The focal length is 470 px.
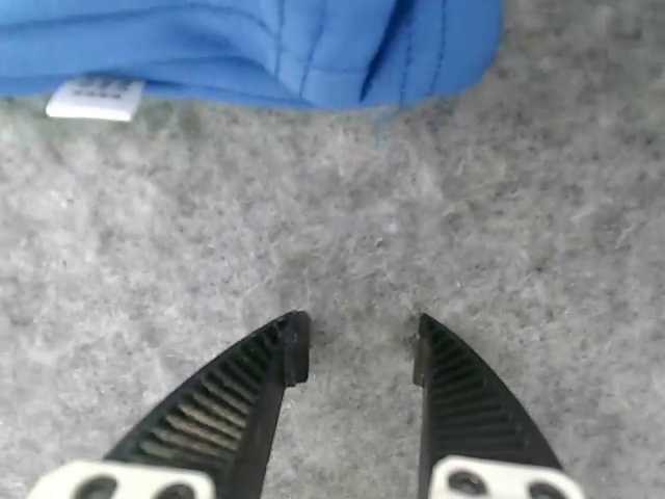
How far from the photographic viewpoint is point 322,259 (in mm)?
116

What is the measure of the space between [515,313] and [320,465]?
6.8 cm

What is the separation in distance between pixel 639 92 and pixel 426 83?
0.176 feet

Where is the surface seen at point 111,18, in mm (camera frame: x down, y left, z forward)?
(-40, 40, 81)

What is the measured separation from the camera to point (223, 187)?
4.38 inches

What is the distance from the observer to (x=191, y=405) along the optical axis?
9.0cm

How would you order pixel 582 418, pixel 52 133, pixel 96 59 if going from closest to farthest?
pixel 96 59 → pixel 52 133 → pixel 582 418

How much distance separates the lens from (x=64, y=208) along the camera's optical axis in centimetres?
11.2

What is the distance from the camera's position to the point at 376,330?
122mm

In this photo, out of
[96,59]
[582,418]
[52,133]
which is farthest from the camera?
[582,418]

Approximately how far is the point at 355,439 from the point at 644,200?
3.80 inches

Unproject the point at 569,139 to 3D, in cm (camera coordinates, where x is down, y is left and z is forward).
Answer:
(-2.6, -5.3, 11.0)

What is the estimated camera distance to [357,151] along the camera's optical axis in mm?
110

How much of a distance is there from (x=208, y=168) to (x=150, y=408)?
6.7 centimetres

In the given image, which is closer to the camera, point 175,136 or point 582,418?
point 175,136

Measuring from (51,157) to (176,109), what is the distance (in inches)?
1.24

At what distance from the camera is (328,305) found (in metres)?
0.12

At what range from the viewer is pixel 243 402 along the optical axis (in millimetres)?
92

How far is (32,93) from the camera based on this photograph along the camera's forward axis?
97 millimetres

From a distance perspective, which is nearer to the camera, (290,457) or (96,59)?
(96,59)

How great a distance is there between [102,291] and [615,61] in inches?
5.23

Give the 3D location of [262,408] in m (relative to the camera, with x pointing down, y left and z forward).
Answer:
(0.031, 0.016, 0.093)
